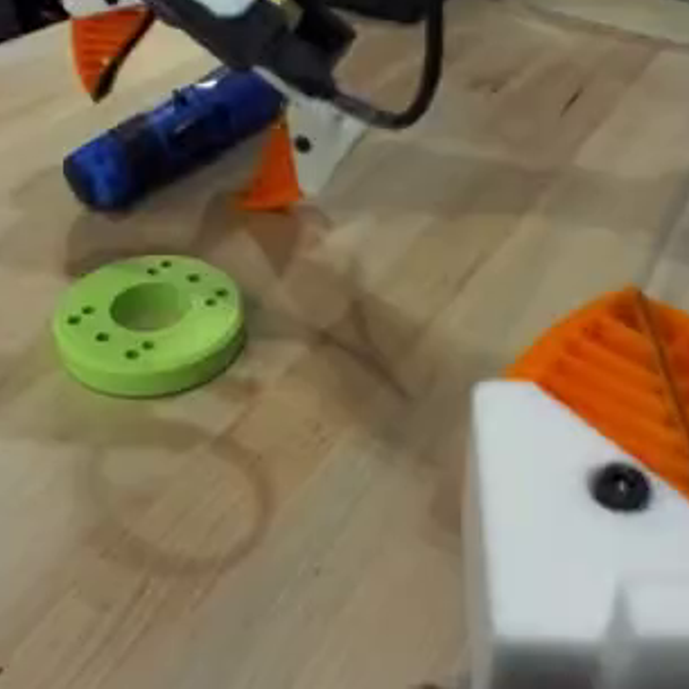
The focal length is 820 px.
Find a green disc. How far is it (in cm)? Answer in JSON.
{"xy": [150, 335], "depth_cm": 38.5}
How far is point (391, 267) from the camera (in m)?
0.479
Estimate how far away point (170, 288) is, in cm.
41.7
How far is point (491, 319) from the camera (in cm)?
45.1
